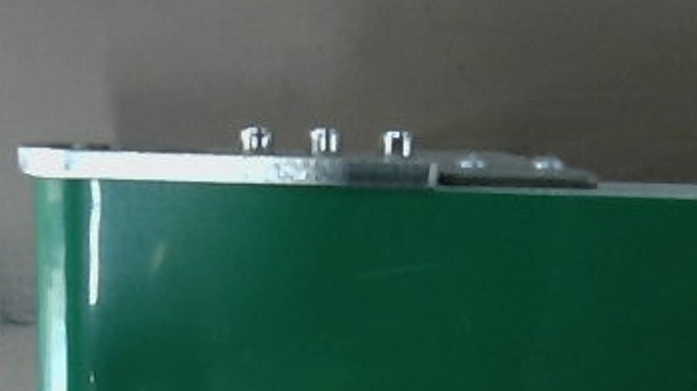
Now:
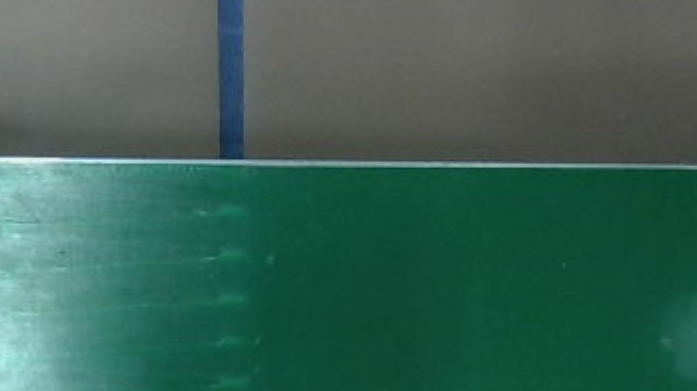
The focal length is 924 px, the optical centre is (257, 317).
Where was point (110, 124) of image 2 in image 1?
[685, 121]
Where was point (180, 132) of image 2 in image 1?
out of view
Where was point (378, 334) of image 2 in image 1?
out of view
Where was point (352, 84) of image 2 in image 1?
out of view
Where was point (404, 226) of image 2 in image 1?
out of view
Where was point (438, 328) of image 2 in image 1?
out of view
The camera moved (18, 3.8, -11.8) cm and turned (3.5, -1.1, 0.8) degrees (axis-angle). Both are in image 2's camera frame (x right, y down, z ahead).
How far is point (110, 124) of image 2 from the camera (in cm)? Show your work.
Match in image 1: (685, 121)
Lens distortion: small
With the camera's turn undone = (685, 121) rotated by (-3.5, 1.1, -0.8) degrees = (699, 172)
Shift in x = 699 - 110 = 589 px
Pixels from centre = 699 - 257 = 442 px
Depth = (focal length · move right - pixels from centre · move ahead) / shift = (924 · 18 - 442 · (-11.8)) / 589 = (16632 - (-5215.6)) / 589 = 21847.6 / 589 = 37.1 cm
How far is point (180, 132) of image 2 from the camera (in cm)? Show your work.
Match in image 1: out of view, so can't triangulate
Estimated depth ≈ 37.2 cm
